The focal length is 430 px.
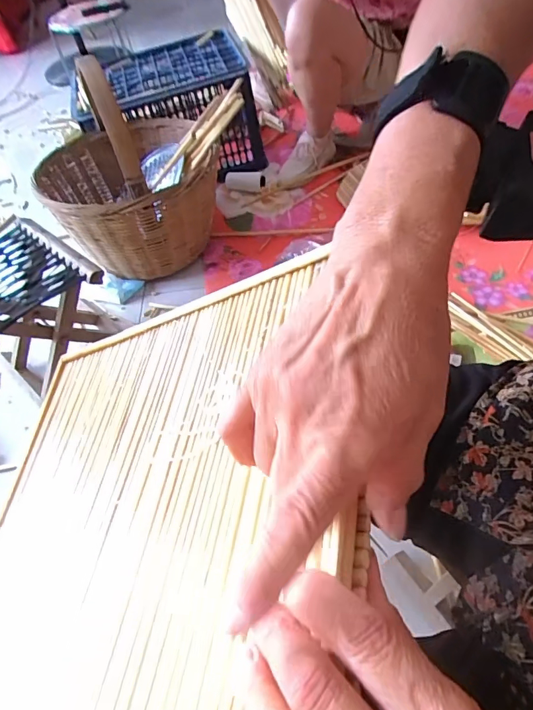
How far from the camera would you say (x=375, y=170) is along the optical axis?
20.0 cm

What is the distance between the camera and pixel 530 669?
0.243 m

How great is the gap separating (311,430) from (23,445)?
2.705 ft

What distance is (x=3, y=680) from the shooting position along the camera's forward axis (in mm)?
315

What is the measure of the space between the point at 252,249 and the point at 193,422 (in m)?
0.795

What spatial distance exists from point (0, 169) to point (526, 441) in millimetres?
1617

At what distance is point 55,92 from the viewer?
1.652 m

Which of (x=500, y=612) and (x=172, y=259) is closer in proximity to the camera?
(x=500, y=612)

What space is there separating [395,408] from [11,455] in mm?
847

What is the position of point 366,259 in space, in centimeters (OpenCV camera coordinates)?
(4.2, -4.0, 18.2)

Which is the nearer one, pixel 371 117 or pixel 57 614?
pixel 57 614

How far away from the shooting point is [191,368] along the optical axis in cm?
37.6

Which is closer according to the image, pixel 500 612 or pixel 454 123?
pixel 454 123

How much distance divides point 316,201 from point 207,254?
0.338 meters

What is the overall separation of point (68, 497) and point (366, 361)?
1.110 feet

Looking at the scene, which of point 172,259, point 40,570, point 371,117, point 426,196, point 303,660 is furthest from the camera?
point 371,117

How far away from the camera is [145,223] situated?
2.802 feet

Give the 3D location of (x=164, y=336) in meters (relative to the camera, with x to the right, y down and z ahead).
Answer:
(-0.104, -0.019, 0.438)

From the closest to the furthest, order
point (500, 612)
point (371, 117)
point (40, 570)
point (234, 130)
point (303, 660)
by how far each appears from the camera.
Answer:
point (303, 660) → point (500, 612) → point (40, 570) → point (234, 130) → point (371, 117)

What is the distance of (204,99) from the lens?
44.24 inches

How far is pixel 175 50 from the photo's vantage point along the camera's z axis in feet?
3.261

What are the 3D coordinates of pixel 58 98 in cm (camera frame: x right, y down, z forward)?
(-80.3, -99.1, 165.9)

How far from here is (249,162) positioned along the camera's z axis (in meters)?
1.222
